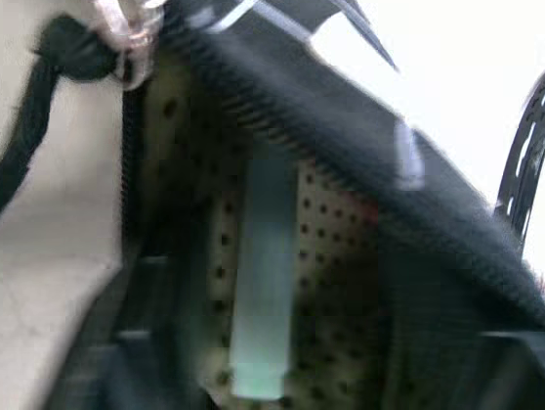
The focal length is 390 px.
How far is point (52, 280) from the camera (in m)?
0.11
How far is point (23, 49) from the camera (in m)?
0.09
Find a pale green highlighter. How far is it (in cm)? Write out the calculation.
Location: (262, 283)
Edges: (238, 271), (294, 274)
Span in pixels = sqrt((294 - 238)^2 + (274 - 271)^2) = 56 px
Physical span: about 1.5 cm
Distance = focal length * physical span / span in pixels = 390 * 1.5 / 56 = 10.4 cm
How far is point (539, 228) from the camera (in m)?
0.26
